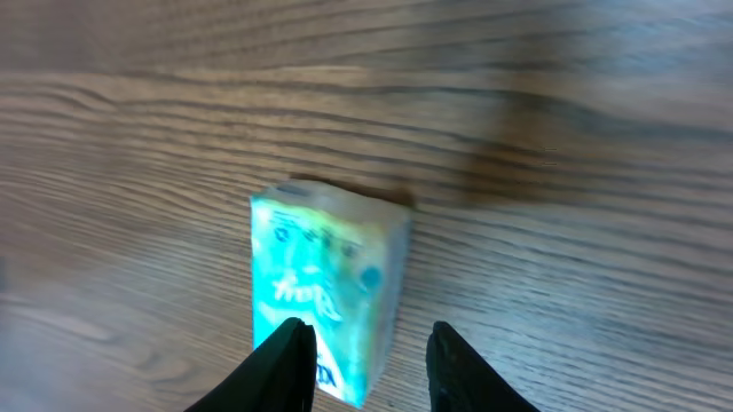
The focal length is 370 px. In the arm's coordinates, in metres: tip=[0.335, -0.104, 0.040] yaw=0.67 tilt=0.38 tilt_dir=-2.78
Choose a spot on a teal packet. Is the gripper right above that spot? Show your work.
Teal packet: at (329, 232)
Going straight down, the gripper lands at: (405, 268)
Error right in the picture: about -0.021 m
Error up in the picture: about 0.017 m
Picture right, in the arm's axes = (cos(yaw), sin(yaw)) = (cos(0.67), sin(0.67)) = (0.784, 0.621)
Picture up, in the arm's axes = (-sin(yaw), cos(yaw)) = (-0.621, 0.784)
Move = error right * picture right + error up * picture up = -0.021 * (0.784, 0.621) + 0.017 * (-0.621, 0.784) = (-0.027, 0.000) m
New position = tip + move = (0.335, -0.104) + (-0.027, 0.000) = (0.308, -0.104) m
Length of the move = sqrt((-0.027)^2 + 0.000^2) = 0.027 m
Lined up (within 0.02 m)? 0.027 >= 0.02, so no
